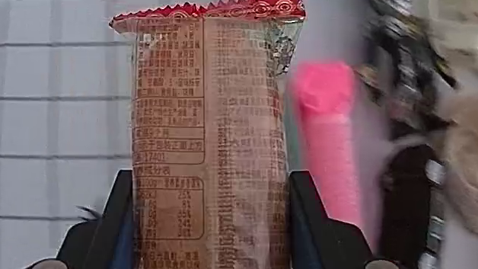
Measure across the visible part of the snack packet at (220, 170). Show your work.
Physical size ≈ 3.6 cm
Endpoints: (133, 173), (287, 169)
Size in the image = √((287 − 133)² + (173 − 169)²) = 154 px
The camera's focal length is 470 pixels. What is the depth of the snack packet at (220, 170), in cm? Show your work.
Depth = focal length × physical size / size in the image = 470 × 3.6 / 154 = 11.0 cm
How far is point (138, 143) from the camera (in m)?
0.11
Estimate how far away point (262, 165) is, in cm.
10.6
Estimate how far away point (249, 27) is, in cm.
12.0
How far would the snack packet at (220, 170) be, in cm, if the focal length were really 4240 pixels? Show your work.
Depth = focal length × physical size / size in the image = 4240 × 3.6 / 154 = 99.1 cm
